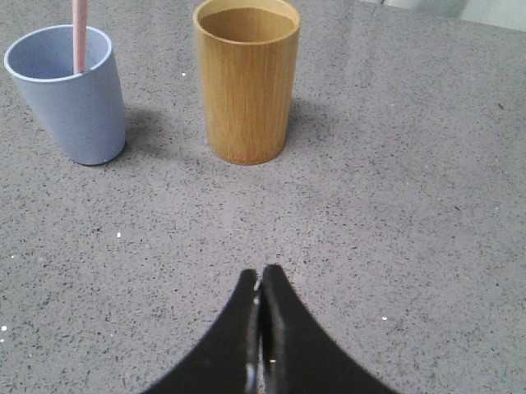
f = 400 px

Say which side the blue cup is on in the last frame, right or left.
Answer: Left.
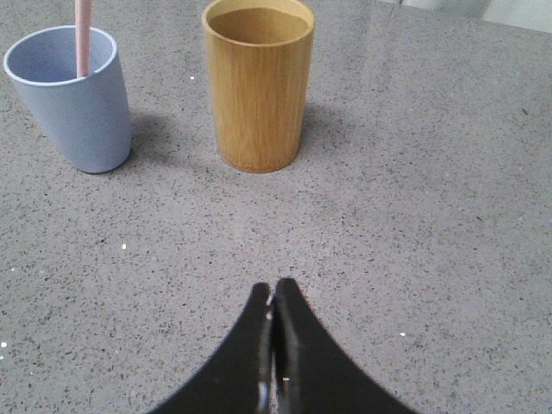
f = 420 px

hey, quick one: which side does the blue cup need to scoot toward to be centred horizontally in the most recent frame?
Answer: Right.
